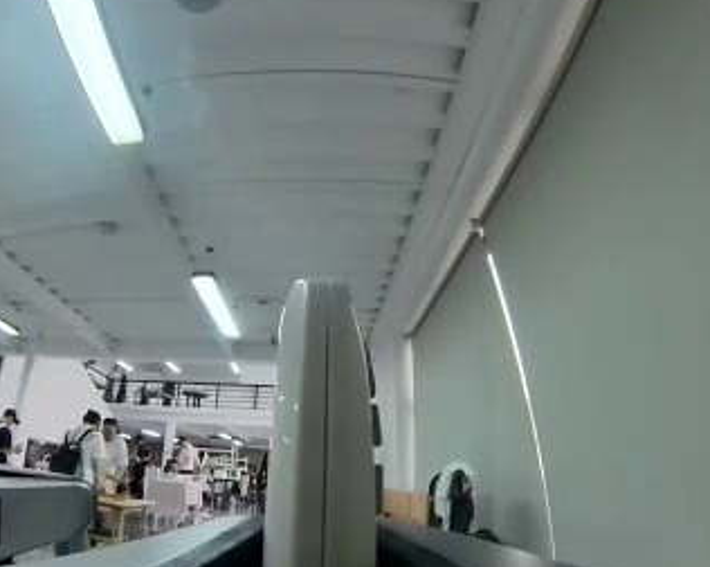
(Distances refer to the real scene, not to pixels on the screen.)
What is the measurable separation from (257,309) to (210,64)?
2.823 m

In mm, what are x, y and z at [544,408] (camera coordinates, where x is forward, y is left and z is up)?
(1550, -968, -586)

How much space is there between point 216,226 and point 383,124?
158.4 centimetres

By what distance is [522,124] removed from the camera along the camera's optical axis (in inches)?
69.19

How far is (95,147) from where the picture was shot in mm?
1980

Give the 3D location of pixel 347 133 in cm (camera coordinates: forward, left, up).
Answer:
(222.4, 3.8, 98.0)

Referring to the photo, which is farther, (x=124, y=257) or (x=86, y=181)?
(x=124, y=257)

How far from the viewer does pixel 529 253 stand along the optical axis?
72.28 inches

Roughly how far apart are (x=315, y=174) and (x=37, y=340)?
4.678 meters

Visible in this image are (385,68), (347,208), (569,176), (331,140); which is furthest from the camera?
(347,208)

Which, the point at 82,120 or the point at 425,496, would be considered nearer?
the point at 82,120

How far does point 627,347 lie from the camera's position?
1127 millimetres

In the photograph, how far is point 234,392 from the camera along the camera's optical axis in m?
4.050

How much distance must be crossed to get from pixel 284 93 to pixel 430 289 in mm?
1985

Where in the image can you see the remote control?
(317, 511)

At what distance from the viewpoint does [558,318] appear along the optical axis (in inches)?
61.12

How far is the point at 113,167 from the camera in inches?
79.33

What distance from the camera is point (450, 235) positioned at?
252.9 cm
